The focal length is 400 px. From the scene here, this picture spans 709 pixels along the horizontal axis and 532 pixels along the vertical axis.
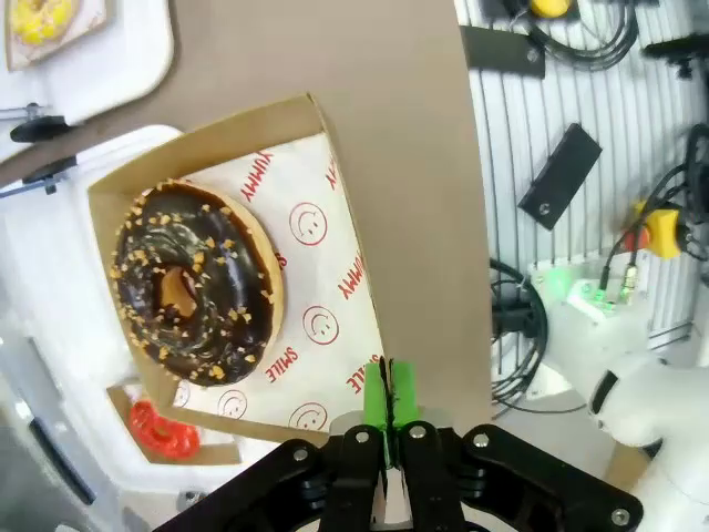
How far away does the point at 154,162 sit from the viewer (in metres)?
0.156

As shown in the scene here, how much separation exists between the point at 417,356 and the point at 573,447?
154.8cm

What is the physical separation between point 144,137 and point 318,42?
17.5cm

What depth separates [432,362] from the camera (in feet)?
1.413

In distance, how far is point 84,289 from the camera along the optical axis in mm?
383

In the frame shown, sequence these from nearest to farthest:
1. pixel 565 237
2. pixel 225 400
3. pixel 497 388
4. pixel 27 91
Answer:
1. pixel 225 400
2. pixel 27 91
3. pixel 565 237
4. pixel 497 388

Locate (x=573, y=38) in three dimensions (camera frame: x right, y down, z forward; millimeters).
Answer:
(302, -319, 426)

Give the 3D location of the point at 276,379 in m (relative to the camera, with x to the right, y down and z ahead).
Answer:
(-0.034, 0.048, 0.170)

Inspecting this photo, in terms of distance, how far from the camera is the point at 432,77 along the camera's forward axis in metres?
0.328

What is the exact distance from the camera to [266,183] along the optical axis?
156 millimetres

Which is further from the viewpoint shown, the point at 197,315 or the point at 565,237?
the point at 565,237

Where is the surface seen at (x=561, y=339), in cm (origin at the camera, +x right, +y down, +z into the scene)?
(30.1, 9.9, 52.3)

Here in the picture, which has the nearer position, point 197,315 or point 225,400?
point 197,315

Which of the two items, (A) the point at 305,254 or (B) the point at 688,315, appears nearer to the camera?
(A) the point at 305,254

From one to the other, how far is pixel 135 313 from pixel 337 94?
25.7 cm

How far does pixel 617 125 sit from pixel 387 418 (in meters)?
0.586

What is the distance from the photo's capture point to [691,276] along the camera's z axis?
1.835ft

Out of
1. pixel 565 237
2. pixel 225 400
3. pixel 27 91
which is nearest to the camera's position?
pixel 225 400

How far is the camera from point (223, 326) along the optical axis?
15.0 centimetres

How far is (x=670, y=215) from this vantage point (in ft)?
1.455

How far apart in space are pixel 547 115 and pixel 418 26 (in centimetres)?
26.4

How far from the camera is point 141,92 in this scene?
29.4 centimetres

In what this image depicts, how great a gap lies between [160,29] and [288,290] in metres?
0.285
